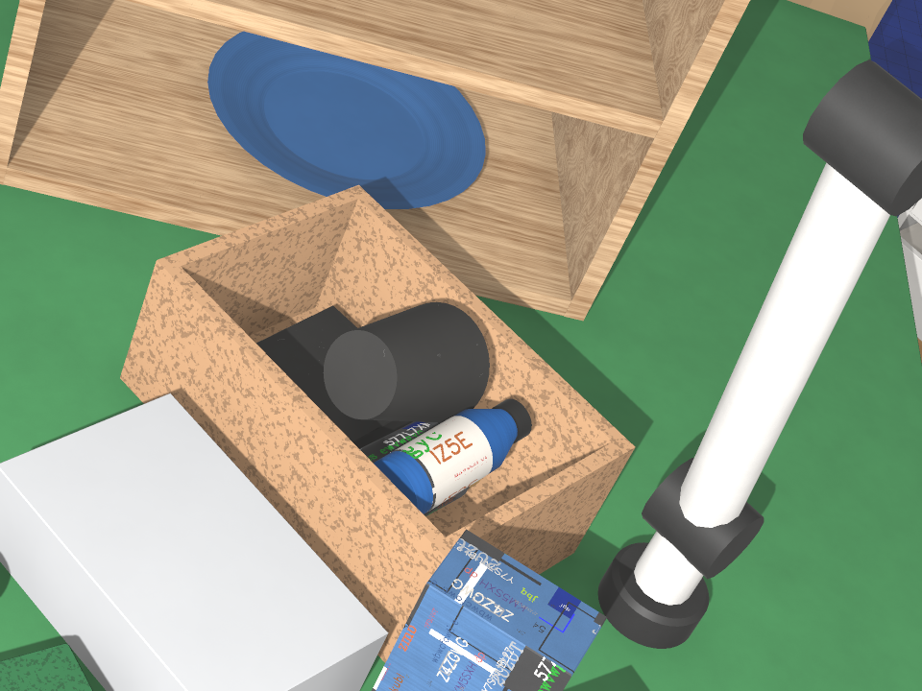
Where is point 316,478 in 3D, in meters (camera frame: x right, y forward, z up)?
(-0.097, 1.318, -0.089)

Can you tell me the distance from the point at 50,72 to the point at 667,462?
604mm

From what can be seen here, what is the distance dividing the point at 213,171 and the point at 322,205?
0.606ft

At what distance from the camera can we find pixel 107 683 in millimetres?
1237

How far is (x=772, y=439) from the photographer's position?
1.266 meters

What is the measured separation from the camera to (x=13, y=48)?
145.6 cm

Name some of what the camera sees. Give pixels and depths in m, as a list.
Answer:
- cup [409, 366]: 1.325 m
- bottle [455, 453]: 1.338 m

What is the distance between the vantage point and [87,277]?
4.926 ft

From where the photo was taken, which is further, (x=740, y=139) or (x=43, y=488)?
(x=740, y=139)

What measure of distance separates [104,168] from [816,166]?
75.1 cm

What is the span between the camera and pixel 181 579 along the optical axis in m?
1.232

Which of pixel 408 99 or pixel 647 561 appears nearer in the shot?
pixel 647 561

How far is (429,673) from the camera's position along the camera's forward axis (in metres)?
1.203

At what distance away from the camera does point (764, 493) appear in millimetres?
1584

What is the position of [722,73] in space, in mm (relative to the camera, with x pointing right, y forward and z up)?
(270, 2027, 281)

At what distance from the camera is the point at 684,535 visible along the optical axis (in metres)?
1.357

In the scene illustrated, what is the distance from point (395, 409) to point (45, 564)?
0.254 metres

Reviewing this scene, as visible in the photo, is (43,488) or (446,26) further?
(446,26)
